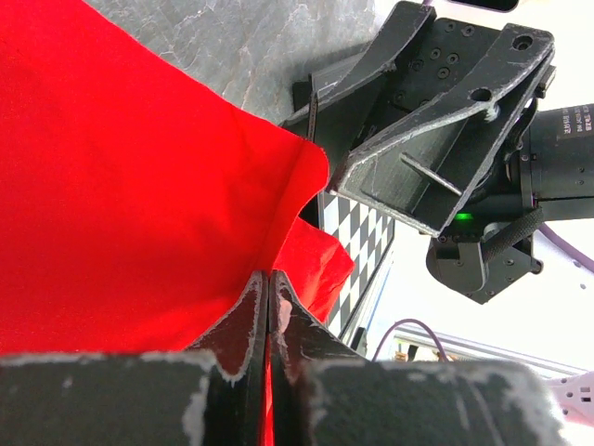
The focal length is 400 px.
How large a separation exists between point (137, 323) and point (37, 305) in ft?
0.145

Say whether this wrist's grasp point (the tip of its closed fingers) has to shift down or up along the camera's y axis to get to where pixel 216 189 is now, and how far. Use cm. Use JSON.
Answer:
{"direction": "up", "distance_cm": 3.4}

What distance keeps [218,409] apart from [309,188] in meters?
0.124

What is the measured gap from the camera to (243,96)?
0.266 m

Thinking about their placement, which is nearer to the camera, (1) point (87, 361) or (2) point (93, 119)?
(1) point (87, 361)

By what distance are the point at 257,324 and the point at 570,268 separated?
12.22 inches

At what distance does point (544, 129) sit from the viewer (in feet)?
0.818

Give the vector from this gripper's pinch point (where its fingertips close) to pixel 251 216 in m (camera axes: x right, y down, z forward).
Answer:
(-0.010, -0.022, 0.035)

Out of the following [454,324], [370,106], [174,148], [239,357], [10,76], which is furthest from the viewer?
[454,324]

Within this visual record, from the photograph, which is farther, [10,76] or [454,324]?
[454,324]

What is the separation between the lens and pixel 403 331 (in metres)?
0.959

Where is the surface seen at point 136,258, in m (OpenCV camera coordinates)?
(-0.071, 0.016, 0.174)

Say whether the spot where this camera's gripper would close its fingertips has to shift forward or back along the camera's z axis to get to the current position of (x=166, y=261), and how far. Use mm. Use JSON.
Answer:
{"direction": "forward", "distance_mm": 33}

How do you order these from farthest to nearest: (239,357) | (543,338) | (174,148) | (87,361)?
1. (543,338)
2. (174,148)
3. (239,357)
4. (87,361)

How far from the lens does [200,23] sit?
21.8 centimetres

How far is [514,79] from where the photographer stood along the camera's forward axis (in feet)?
0.574

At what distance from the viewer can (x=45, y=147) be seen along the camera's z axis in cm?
14.1

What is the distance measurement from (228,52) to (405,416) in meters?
0.250

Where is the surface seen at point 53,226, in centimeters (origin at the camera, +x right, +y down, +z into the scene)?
(-9.4, 0.1, 14.8)

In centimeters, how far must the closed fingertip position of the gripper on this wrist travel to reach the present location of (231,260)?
4.6

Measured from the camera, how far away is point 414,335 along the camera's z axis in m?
0.972

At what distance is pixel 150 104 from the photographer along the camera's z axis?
16.5 cm

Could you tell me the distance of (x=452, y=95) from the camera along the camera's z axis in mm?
175

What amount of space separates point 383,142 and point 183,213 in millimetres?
92

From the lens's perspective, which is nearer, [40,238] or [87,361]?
[87,361]

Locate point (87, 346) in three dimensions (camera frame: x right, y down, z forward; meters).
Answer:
(-0.089, 0.052, 0.164)

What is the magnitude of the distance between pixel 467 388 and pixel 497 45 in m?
0.194
